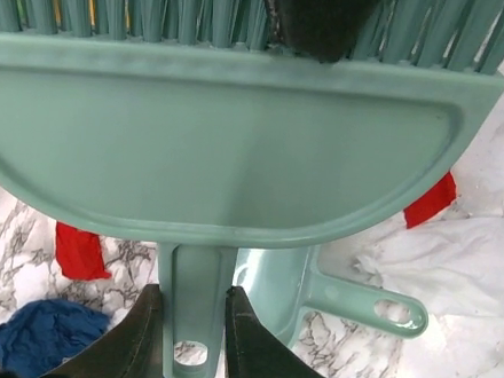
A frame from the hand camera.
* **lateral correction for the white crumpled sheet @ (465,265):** Right
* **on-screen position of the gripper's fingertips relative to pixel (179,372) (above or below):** Above
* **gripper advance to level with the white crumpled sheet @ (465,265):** 10.6 cm
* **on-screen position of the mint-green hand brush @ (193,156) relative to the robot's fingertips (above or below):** Above
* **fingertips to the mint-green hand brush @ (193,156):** 6.1 cm
